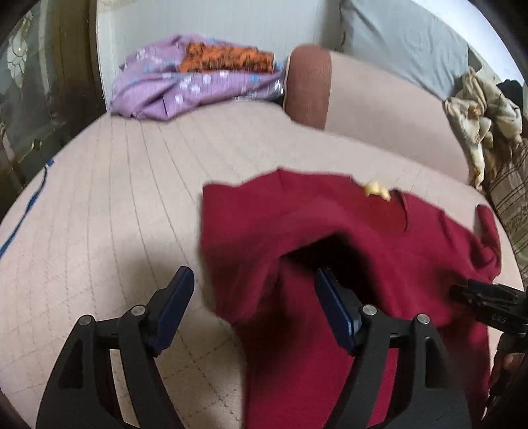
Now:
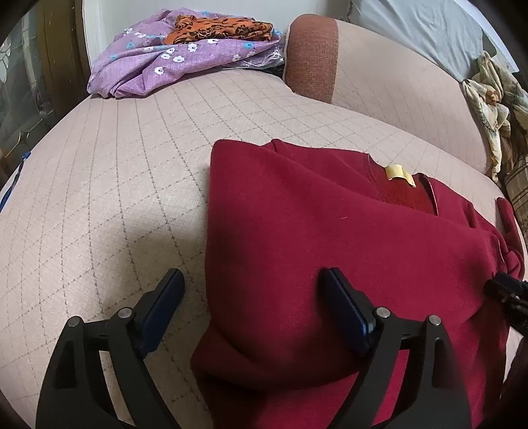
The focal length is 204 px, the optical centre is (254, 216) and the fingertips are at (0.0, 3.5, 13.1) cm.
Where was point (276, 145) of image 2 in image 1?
[279, 170]
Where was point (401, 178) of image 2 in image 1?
[376, 195]
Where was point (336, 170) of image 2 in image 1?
[323, 190]
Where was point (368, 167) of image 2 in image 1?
[349, 187]
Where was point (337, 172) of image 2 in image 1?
[324, 192]
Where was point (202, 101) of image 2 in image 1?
[219, 130]
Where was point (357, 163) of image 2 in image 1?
[341, 184]
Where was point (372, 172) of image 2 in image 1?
[352, 191]
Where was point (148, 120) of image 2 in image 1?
[174, 144]
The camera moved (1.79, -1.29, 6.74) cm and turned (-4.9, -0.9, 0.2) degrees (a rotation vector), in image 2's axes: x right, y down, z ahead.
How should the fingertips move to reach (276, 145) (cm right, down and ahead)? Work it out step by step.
In image 1: (279, 170)
Lens distortion: small
With the camera's turn undone = (279, 170) rotated by (4.9, 0.9, -0.2) degrees = (283, 151)
Shift in x = 283 - 276 = 7 px, too small to triangulate
Estimated depth ~ 16.7 cm
Right of the camera ~ 1.9 cm
Down from the camera ~ -6.1 cm
From the fingertips = (right, down, depth) - fingertips = (1.9, -6.1, 16.7) - (0.0, 3.5, 13.1) = (1.9, -9.6, 3.6) cm
Would the fingertips close on that exact spot? no
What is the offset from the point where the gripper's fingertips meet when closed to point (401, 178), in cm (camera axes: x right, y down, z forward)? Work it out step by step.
In image 1: (376, 195)
Lens distortion: too large to triangulate
Estimated depth ~ 18.4 cm
Right of the camera ~ 16.6 cm
Down from the camera ~ -4.3 cm
From the fingertips = (right, down, depth) - fingertips = (16.6, -4.3, 18.4) - (0.0, 3.5, 13.1) = (16.6, -7.8, 5.3) cm
Would the fingertips close on that exact spot? no
